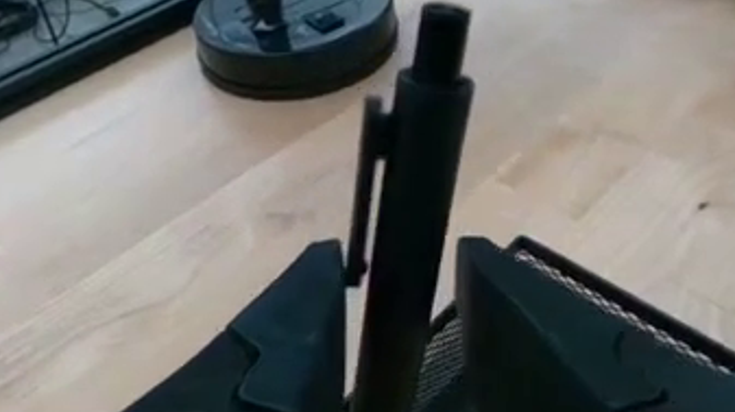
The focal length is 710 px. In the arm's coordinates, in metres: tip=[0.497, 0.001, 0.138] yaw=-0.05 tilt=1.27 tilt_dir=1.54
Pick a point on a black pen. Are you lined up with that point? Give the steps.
Black pen: pixel (413, 138)
Going straight down, the gripper lands at: (393, 261)
Offset right in the image ≈ 0.003 m
Offset up in the image ≈ -0.001 m
Image right, in the arm's axes = (cos(yaw), sin(yaw)) = (cos(-0.05), sin(-0.05)) = (0.999, -0.050)
Image up, in the arm's axes = (-sin(yaw), cos(yaw)) = (0.050, 0.999)
Move = offset right × image right + offset up × image up = 0.003 × (0.999, -0.050) + (-0.001) × (0.050, 0.999) = (0.003, -0.001) m
Goal = tip + move = (0.497, 0.001) + (0.003, -0.001) = (0.500, 0.000) m
Distance to move = √(0.003² + (-0.001)²) = 0.003 m
Lined up (within 0.02 m)? 0.003 < 0.02, so yes
